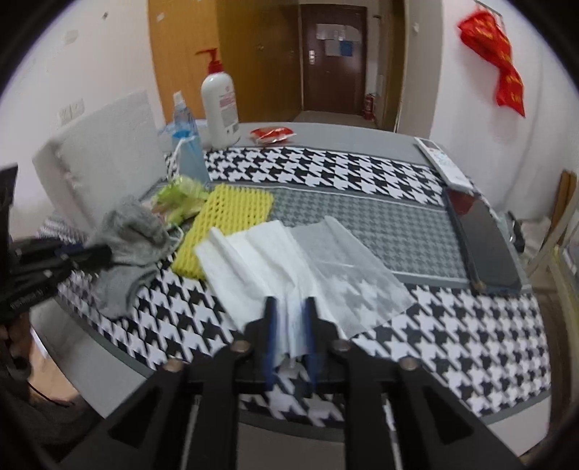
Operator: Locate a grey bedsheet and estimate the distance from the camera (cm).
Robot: I can't spot any grey bedsheet.
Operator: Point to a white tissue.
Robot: (261,260)
